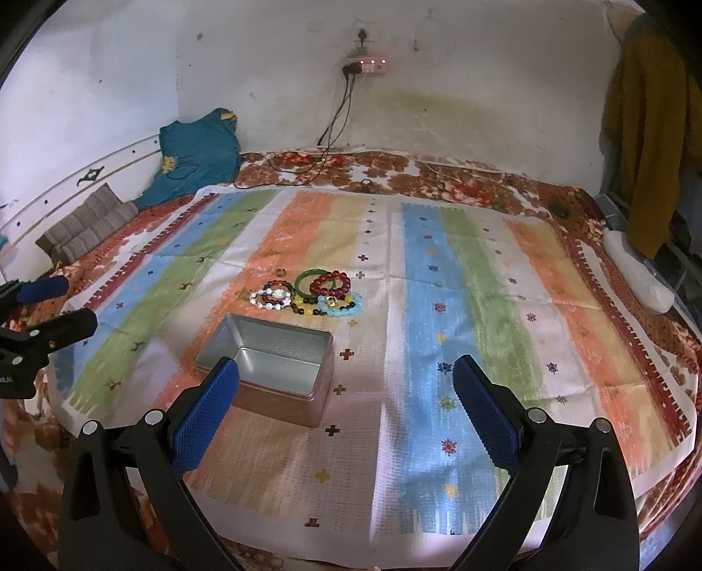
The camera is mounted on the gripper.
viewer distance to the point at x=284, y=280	48.4 centimetres
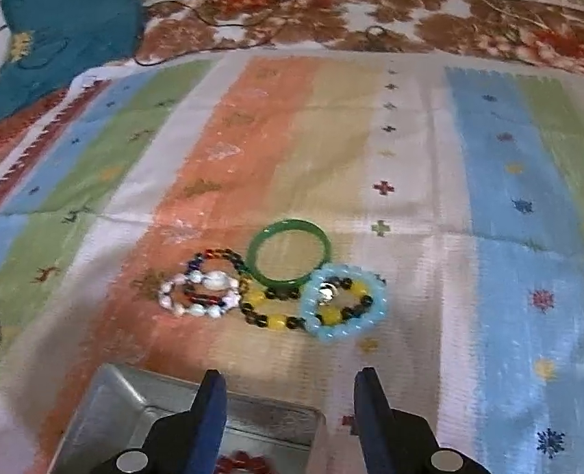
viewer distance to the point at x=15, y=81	76.0 centimetres
